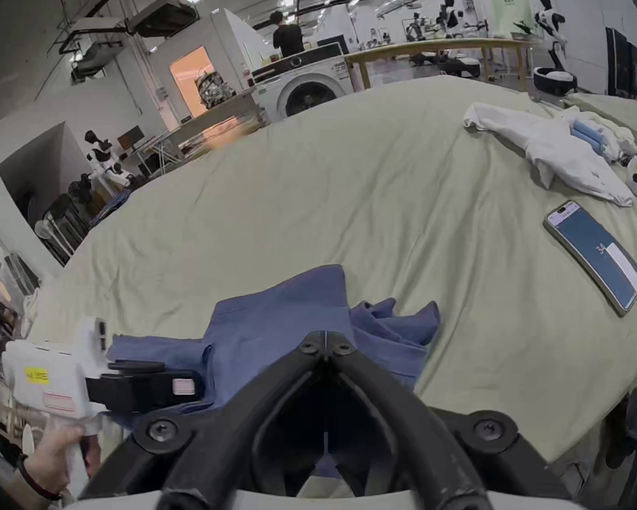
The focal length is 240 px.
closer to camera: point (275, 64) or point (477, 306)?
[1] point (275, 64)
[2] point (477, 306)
[2] point (477, 306)
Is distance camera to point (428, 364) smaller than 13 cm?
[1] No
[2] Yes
[1] No
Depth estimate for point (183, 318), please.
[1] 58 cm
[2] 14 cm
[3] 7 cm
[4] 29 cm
[4] 29 cm
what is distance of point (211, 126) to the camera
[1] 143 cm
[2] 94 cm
[1] 143 cm
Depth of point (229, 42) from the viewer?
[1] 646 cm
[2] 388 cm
[2] 388 cm
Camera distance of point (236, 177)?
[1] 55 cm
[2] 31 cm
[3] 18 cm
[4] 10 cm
[1] 55 cm
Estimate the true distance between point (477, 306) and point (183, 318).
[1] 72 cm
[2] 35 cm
[2] 35 cm
